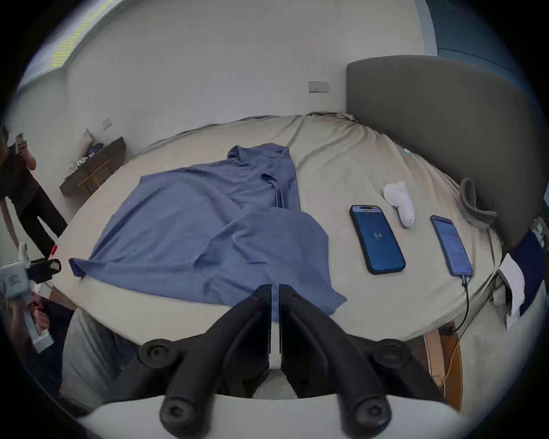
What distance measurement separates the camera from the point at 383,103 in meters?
0.642

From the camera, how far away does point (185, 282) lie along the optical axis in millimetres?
222

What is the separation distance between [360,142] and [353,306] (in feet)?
2.274

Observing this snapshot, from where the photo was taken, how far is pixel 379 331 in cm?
15.0

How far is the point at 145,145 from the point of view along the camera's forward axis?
1.237 metres

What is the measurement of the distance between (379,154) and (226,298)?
0.679 meters

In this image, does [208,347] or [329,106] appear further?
[329,106]

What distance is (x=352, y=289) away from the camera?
20.2 cm

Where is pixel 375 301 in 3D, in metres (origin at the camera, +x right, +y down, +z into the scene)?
(0.142, 0.116, 0.182)

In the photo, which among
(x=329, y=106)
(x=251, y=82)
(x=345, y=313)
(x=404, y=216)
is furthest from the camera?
(x=329, y=106)

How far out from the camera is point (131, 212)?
0.383 metres

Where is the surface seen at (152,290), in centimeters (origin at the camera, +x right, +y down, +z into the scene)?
(-20.8, 12.0, 20.9)

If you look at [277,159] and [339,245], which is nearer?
[339,245]

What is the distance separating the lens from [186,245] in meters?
0.278

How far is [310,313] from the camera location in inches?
2.89

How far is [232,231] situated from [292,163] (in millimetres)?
275

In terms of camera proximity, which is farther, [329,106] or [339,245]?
[329,106]

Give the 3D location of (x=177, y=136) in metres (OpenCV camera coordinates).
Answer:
(-0.839, -0.720, 1.131)

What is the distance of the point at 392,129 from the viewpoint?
2.153 feet

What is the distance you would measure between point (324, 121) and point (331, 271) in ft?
3.475

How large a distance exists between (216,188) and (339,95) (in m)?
1.410

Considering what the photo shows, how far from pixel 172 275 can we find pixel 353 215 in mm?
350

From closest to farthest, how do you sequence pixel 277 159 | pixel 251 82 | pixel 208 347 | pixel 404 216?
pixel 208 347 → pixel 404 216 → pixel 277 159 → pixel 251 82
